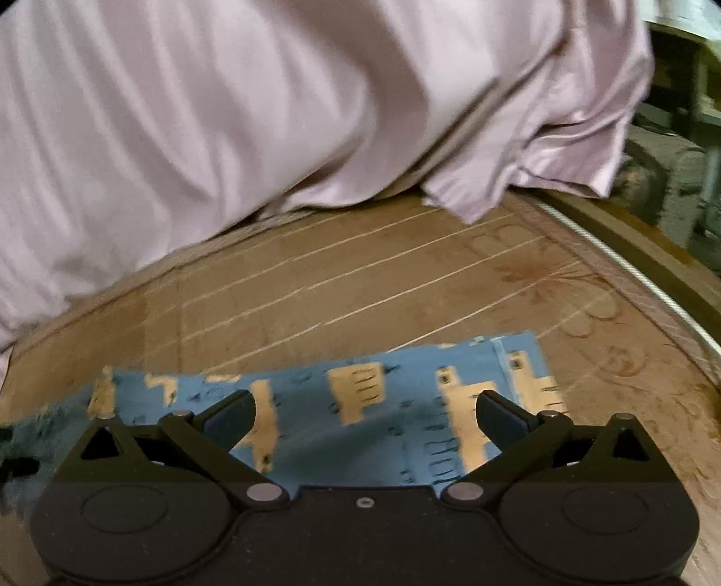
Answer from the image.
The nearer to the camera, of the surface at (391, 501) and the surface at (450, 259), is the surface at (391, 501).
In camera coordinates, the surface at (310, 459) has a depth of 21.5 cm.
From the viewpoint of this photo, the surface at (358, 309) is 33.2 cm away.
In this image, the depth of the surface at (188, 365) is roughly 30.9 cm.
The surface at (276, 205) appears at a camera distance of 46.1 cm.
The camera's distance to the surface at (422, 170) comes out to 41.0 cm.
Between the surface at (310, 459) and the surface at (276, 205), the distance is 35.1 cm.
